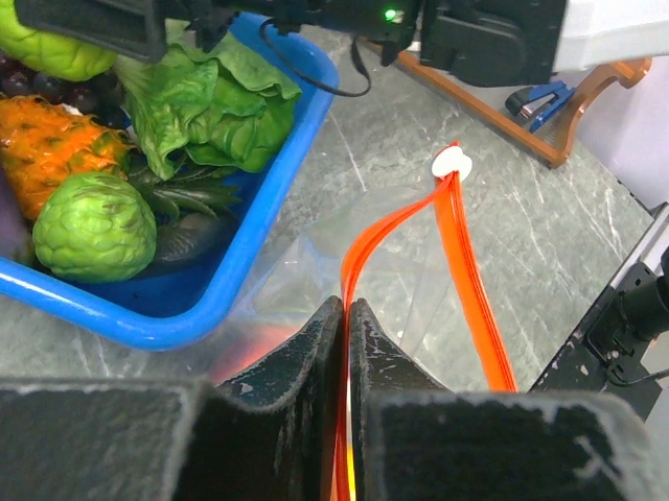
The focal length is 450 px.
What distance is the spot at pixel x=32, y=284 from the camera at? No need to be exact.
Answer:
It's 25 cm away.
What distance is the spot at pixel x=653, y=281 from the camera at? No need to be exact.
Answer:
It's 51 cm away.
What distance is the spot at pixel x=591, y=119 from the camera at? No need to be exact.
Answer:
It's 75 cm away.
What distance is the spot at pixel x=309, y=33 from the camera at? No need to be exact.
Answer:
It's 62 cm away.
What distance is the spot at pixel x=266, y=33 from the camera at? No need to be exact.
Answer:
It's 41 cm away.
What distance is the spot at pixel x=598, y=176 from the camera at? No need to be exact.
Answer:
It's 70 cm away.
